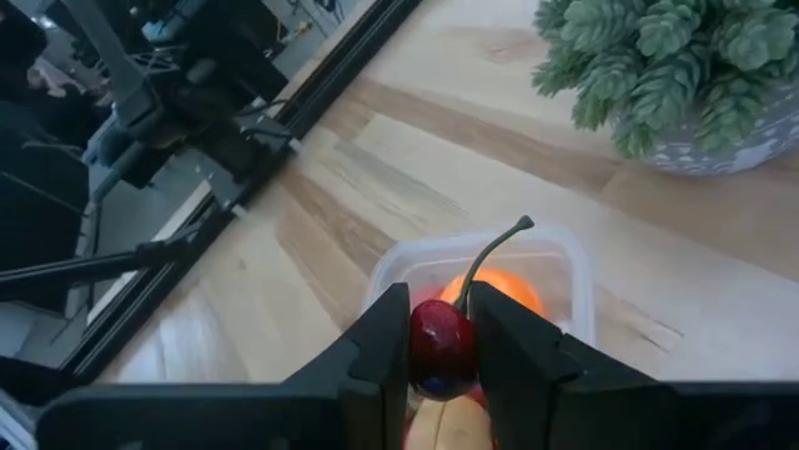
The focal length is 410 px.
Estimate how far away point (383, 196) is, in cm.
36.5
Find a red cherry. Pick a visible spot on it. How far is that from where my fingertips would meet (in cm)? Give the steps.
Where the fingertips would meet: at (441, 297), depth ≈ 10.9 cm
Red cherry: at (442, 375), depth ≈ 9.1 cm
Ahead = object depth - fingertip depth = 9.1 - 10.9 = -1.8 cm
Right of the fingertips ≈ -0.1 cm
Down from the fingertips ≈ 1.5 cm
Straight-line distance = sqrt(ahead^2 + right^2 + down^2) = sqrt((-1.8)^2 + (-0.1)^2 + 1.5^2) = 2.3 cm
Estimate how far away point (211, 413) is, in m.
0.035
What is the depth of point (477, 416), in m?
0.175
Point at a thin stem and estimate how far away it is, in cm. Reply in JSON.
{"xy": [508, 233], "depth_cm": 17.4}
